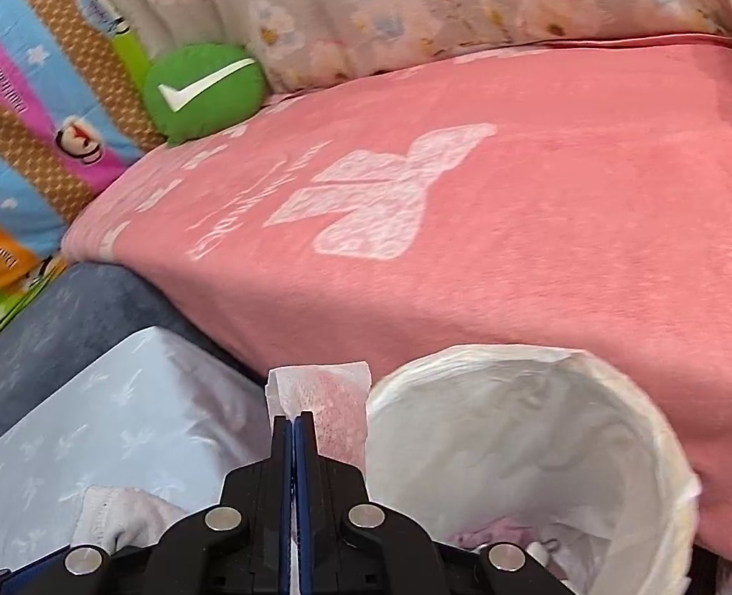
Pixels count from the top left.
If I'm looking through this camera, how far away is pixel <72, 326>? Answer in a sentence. It's about 0.697 metres away.
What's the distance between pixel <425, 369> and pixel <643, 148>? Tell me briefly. approx 0.320 metres
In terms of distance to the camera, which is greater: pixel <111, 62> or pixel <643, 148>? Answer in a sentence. Pixel <111, 62> is further away.
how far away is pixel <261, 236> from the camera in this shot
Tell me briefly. About 0.494 metres.
